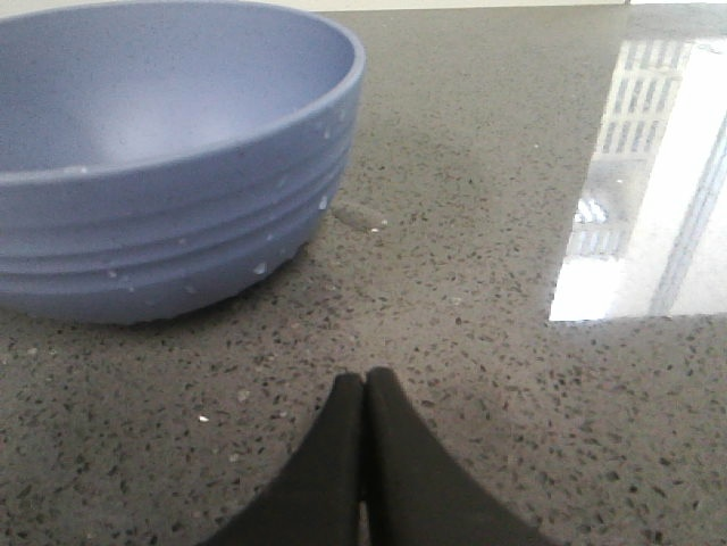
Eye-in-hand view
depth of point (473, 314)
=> ~7.3 inches
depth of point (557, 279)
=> ~7.9 inches
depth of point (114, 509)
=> ~5.2 inches
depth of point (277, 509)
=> ~2.7 inches
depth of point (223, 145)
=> ~4.7 inches
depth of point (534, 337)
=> ~7.0 inches
